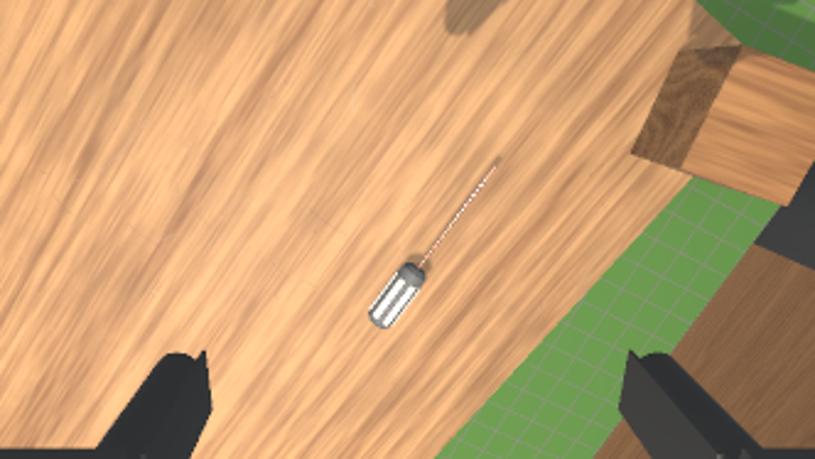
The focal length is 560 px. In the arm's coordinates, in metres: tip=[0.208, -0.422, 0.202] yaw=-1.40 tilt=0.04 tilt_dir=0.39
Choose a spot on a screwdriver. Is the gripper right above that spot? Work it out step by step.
Screwdriver: pixel (411, 278)
Where the gripper would land: (394, 197)
Error right in the picture ≈ 0.011 m
Error up in the picture ≈ -0.049 m
Picture right, in the arm's axes = (cos(yaw), sin(yaw)) = (cos(-1.40), sin(-1.40)) = (0.170, -0.985)
Picture up, in the arm's axes = (-sin(yaw), cos(yaw)) = (0.985, 0.170)
Move = error right · picture right + error up · picture up = 0.011 · (0.170, -0.985) + (-0.049) · (0.985, 0.170) = (-0.046, -0.019) m
Goal = tip + move = (0.208, -0.422) + (-0.046, -0.019) = (0.162, -0.441) m
Length of the move = √((-0.046)² + (-0.019)²) = 0.050 m
Lined up (within 0.02 m)? 0.050 ≥ 0.02, so no
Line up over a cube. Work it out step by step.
Cube: pixel (742, 121)
Where the gripper would land: (394, 197)
Error right in the picture ≈ 0.171 m
Error up in the picture ≈ 0.051 m
Picture right, in the arm's axes = (cos(yaw), sin(yaw)) = (cos(-1.40), sin(-1.40)) = (0.170, -0.985)
Picture up, in the arm's axes = (-sin(yaw), cos(yaw)) = (0.985, 0.170)
Move = error right · picture right + error up · picture up = 0.171 · (0.170, -0.985) + 0.051 · (0.985, 0.170) = (0.079, -0.160) m
Goal = tip + move = (0.208, -0.422) + (0.079, -0.160) = (0.287, -0.582) m
Length of the move = √(0.079² + (-0.160)²) = 0.178 m
Already lined up (within 0.02 m)? 0.178 ≥ 0.02, so no
